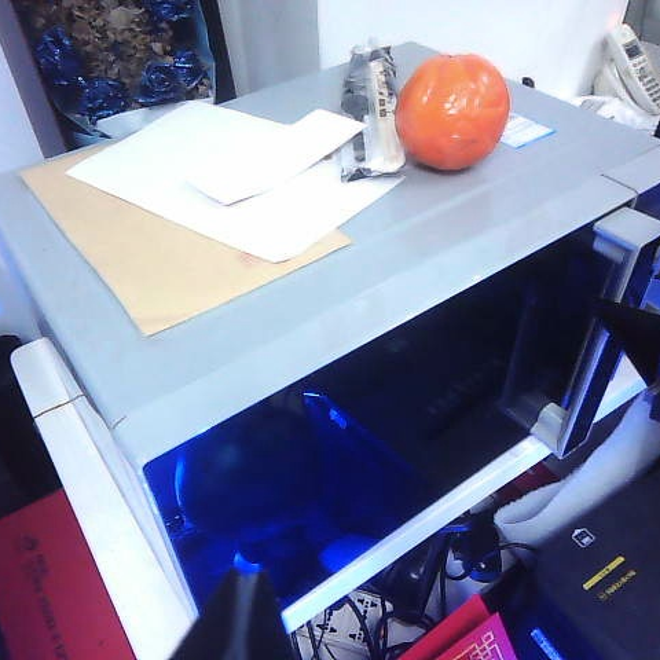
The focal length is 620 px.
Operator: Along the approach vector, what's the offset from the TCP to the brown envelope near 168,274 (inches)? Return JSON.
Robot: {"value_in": 11.2}
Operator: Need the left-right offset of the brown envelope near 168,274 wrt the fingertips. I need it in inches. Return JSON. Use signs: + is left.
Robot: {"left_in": 3.1}
